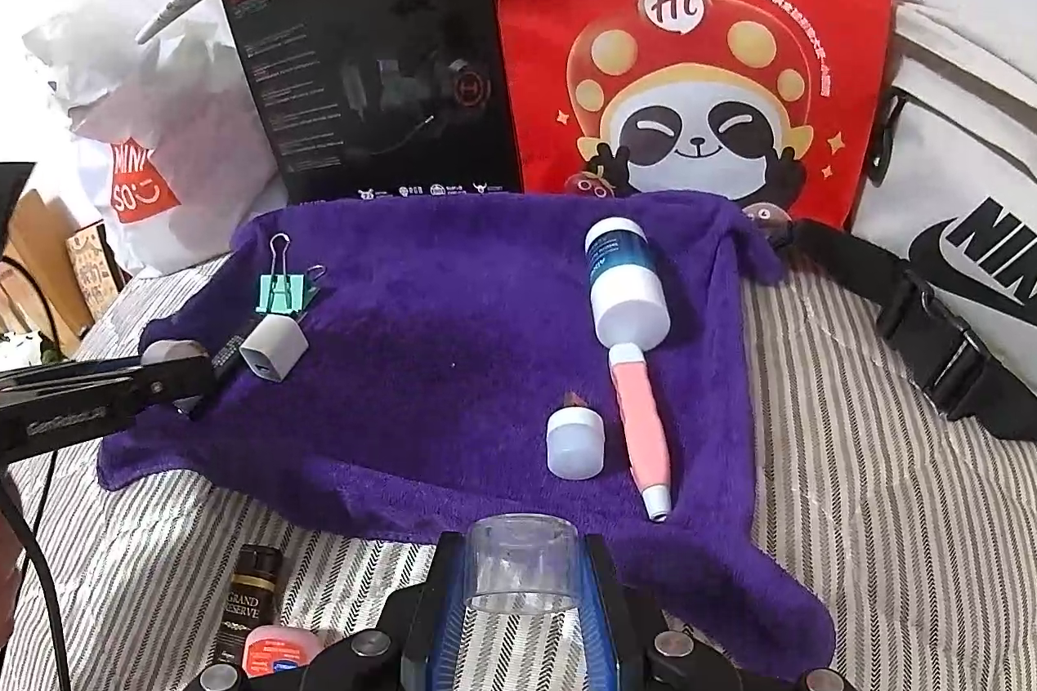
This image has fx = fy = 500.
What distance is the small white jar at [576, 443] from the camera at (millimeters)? 193 mm
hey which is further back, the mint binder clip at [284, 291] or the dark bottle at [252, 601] The mint binder clip
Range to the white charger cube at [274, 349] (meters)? 0.250 m
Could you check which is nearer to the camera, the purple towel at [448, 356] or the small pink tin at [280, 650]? The small pink tin
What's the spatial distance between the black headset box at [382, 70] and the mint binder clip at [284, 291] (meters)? 0.168 m
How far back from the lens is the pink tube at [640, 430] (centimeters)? 20.2 cm
